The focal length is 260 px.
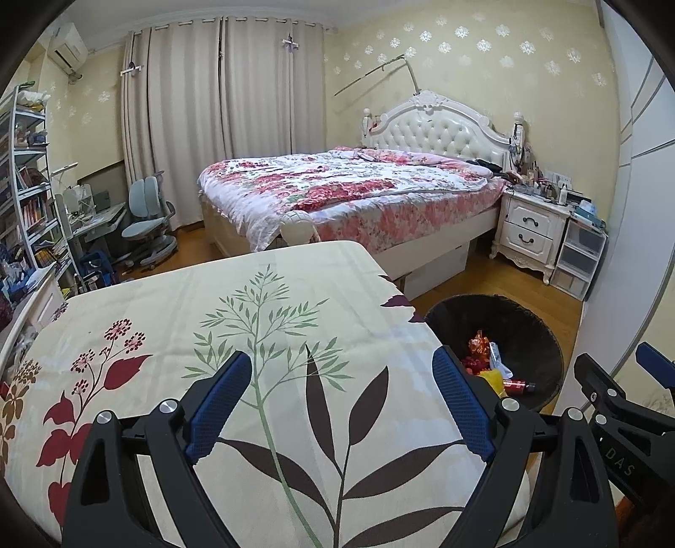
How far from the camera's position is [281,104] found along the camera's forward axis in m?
2.50

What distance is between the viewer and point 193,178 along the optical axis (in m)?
2.31

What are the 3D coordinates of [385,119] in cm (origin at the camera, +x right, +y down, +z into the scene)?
(52.0, -183.2, 244.5)

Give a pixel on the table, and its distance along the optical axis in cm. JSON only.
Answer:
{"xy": [169, 304], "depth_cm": 34.9}

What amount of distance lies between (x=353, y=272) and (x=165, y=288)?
33.6cm

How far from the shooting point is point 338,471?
0.16 metres

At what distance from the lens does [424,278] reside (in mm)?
1343

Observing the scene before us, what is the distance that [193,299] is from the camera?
1.176 feet

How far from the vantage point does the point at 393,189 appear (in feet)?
3.24

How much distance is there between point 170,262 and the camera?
6.274 ft

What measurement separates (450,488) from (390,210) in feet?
2.88

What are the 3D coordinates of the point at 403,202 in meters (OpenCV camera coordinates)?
(0.243, -0.307, 0.935)

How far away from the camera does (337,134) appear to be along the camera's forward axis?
10.158 ft

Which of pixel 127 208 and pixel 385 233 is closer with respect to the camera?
pixel 385 233

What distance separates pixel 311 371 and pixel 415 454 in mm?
129

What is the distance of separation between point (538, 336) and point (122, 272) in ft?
9.14

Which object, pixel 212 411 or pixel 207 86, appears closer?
pixel 212 411

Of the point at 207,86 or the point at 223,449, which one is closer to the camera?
the point at 223,449
